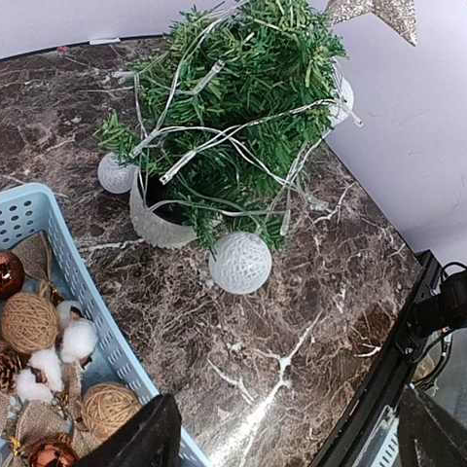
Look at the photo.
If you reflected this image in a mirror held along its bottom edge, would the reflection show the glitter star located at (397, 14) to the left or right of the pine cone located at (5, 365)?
right
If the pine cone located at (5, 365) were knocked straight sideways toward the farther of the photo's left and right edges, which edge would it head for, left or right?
right
